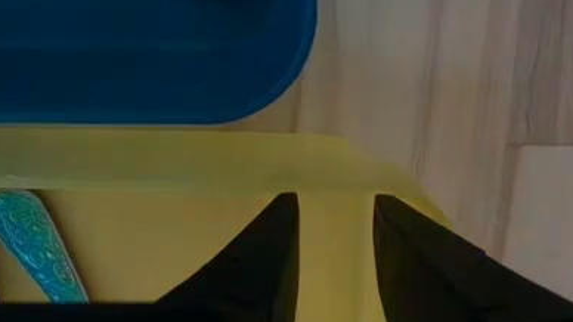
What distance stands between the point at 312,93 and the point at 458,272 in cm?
8.7

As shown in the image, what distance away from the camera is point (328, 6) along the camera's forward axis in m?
0.139

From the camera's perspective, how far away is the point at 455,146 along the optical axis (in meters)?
0.150

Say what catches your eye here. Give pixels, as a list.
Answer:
- yellow tray [124,155]

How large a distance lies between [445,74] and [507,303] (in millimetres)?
96

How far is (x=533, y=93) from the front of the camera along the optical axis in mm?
144

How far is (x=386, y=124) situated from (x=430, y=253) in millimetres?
77

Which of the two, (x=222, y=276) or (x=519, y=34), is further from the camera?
(x=519, y=34)

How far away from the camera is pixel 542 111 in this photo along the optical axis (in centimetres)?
14.6

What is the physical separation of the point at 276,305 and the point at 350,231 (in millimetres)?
98

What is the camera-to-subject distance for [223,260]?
0.073m

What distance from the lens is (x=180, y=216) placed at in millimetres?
160

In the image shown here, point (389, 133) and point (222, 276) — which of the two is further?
point (389, 133)

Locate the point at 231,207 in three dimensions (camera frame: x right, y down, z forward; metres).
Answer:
(-0.018, 0.015, 0.158)

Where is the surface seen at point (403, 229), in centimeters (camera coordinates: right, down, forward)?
(2.1, 1.2, 8.7)

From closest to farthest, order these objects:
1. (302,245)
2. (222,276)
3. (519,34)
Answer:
1. (222,276)
2. (519,34)
3. (302,245)

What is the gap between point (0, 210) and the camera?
0.522 feet

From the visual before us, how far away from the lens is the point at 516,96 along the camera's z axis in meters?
0.145
